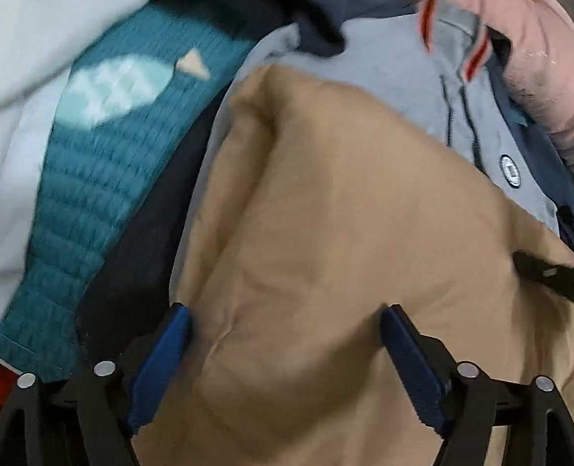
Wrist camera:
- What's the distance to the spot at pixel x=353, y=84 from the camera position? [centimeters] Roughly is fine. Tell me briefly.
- 23 cm or so.
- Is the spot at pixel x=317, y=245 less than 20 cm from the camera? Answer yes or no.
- yes
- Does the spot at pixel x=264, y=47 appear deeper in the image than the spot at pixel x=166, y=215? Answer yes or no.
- yes
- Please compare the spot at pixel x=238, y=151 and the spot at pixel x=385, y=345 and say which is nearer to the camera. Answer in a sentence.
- The spot at pixel x=385, y=345 is closer to the camera.
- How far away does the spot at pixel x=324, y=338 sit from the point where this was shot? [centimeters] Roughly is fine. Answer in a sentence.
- The camera is 10 cm from the spot at pixel x=324, y=338.
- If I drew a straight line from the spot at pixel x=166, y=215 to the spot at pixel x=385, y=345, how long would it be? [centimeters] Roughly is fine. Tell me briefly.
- roughly 12 cm
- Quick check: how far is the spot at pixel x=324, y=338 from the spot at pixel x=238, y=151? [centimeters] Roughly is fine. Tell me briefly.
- Close to 9 cm.
